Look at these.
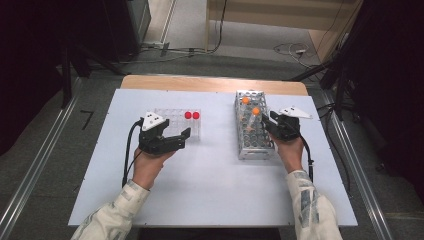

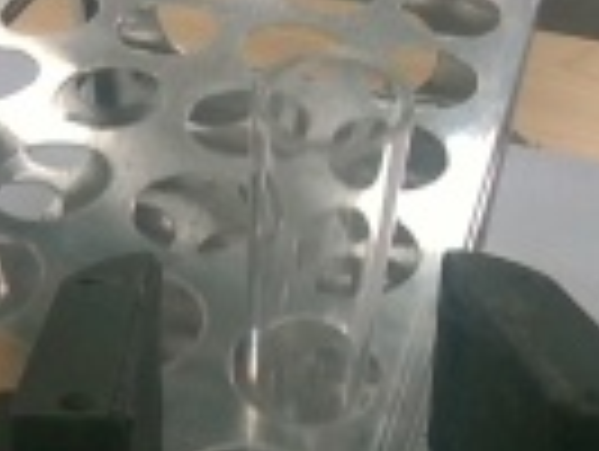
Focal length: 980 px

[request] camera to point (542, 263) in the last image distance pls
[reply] 253 millimetres
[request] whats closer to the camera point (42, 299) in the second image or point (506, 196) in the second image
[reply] point (42, 299) in the second image
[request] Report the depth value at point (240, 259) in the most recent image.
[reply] 125 millimetres
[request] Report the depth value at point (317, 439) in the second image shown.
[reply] 100 millimetres
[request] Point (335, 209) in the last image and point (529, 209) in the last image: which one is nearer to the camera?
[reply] point (335, 209) in the last image
